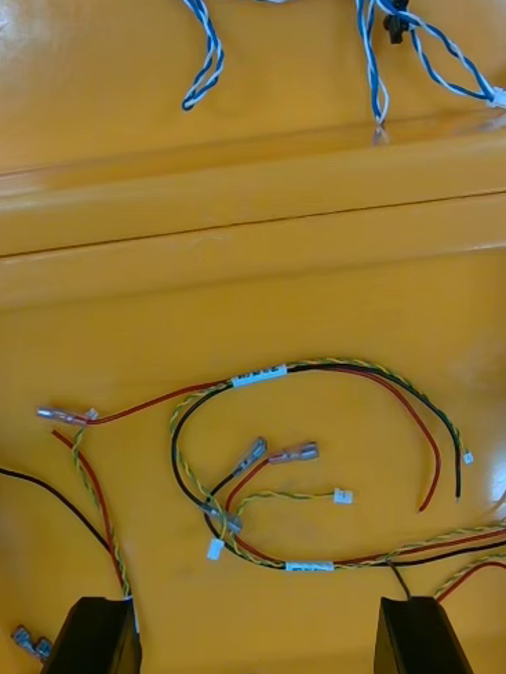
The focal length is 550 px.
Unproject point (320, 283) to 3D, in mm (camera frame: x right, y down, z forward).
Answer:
(27, -21, 216)

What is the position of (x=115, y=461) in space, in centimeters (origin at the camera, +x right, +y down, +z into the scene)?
(-6.2, 5.6, 24.6)

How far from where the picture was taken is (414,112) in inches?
7.67

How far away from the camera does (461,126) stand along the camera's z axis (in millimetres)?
180

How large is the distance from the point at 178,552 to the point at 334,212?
0.19 meters

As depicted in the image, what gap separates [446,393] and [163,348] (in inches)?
4.82

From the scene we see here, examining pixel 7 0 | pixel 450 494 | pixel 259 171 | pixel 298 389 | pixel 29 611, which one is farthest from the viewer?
pixel 29 611

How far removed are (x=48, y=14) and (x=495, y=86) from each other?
0.510ft

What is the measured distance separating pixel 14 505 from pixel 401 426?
0.603ft

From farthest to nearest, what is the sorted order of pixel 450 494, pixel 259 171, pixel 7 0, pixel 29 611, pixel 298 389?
1. pixel 29 611
2. pixel 450 494
3. pixel 298 389
4. pixel 7 0
5. pixel 259 171

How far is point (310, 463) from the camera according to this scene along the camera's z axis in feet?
0.81

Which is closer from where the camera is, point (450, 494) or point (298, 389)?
point (298, 389)

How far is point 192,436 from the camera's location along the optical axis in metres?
0.24

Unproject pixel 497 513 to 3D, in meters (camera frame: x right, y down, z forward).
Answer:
(0.117, 0.085, 0.257)

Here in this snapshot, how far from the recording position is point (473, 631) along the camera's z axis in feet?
0.94

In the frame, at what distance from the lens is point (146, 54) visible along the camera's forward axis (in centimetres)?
18.8

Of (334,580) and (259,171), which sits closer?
(259,171)

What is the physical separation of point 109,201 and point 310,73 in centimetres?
9.3

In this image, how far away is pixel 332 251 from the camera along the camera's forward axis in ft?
0.48

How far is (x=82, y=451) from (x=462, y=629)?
0.22 m

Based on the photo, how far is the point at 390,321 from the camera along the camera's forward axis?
0.22m

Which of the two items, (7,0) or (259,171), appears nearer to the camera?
(259,171)

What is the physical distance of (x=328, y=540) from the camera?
26.3 centimetres
